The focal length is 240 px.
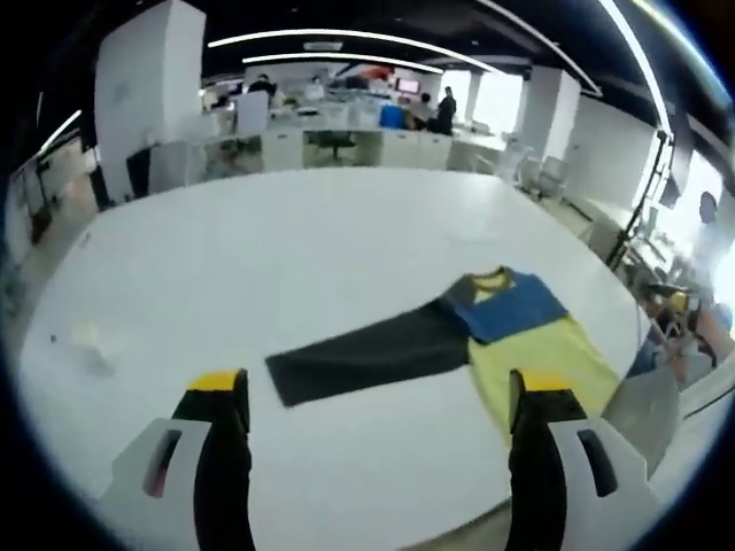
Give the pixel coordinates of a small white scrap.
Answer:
(86, 335)

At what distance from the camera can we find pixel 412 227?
0.671m

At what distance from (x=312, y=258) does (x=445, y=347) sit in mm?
329

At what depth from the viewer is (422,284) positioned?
0.500 meters

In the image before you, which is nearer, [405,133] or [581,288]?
[581,288]

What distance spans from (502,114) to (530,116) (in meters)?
2.418

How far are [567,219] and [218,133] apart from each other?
5.158m

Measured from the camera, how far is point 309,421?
0.269 metres

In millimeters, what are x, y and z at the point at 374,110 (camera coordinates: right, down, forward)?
(-23, -1597, 2085)

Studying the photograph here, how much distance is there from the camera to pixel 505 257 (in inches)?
24.36

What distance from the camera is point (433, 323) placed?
0.420 meters

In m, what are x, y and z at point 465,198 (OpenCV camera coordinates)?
(0.358, -0.289, 0.914)

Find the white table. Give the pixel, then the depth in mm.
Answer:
(287,264), 499 mm

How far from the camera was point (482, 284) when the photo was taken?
0.514m

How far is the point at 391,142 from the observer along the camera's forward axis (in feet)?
7.282

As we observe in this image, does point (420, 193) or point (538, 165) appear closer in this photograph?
point (420, 193)

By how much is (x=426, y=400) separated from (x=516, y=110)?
6986mm

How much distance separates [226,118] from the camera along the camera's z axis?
1750mm

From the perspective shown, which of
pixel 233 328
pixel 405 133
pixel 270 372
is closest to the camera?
pixel 270 372

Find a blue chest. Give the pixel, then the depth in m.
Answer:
(511,307), 0.466 m
